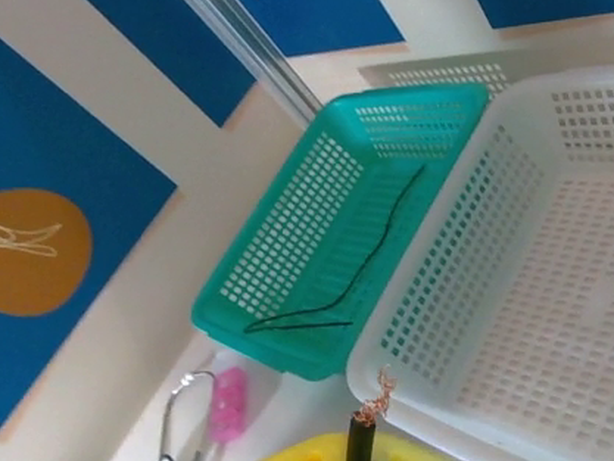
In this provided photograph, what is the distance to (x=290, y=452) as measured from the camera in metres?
0.08

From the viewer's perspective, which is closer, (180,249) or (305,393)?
(305,393)

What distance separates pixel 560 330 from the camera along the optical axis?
18.99 inches

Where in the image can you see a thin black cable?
[355,439]

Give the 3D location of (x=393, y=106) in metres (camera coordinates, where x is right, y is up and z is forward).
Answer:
(0.105, 0.147, 0.694)

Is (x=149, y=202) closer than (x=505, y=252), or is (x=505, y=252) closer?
(x=505, y=252)

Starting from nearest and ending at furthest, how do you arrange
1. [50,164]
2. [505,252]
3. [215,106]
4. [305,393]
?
[505,252], [305,393], [50,164], [215,106]

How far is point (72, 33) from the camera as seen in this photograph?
0.75m

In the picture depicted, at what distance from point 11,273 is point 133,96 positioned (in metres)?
0.28

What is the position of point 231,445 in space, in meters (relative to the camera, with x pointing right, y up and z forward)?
(-0.086, -0.247, 0.660)

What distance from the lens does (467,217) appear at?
53.5 cm

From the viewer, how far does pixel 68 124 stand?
29.91 inches

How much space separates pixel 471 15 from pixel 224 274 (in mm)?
398

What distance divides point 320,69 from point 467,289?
461 millimetres

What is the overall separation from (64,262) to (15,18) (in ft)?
0.98

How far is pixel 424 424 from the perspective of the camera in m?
0.40

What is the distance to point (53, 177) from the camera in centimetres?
75.8

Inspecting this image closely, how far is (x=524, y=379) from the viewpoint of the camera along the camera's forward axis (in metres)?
0.48
